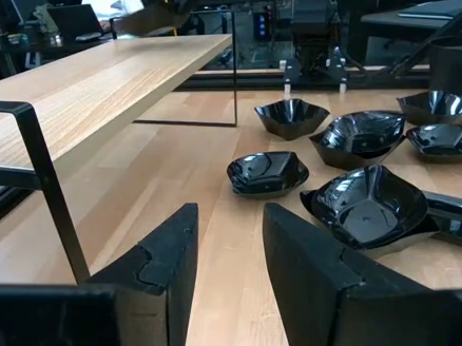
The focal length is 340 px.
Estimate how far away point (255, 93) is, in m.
0.717
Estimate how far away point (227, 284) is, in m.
0.275
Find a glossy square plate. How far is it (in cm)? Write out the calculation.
Position in the image: (290, 117)
Edges: (264, 126), (326, 109)
Size in the image = √((326 − 264)² + (126 − 109)²) = 64 px
Real size ≈ 9.0 cm
Depth = focal length × real size ÷ size in the image = 340 × 9.0 ÷ 64 = 47.8 cm
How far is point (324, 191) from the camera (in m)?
0.309
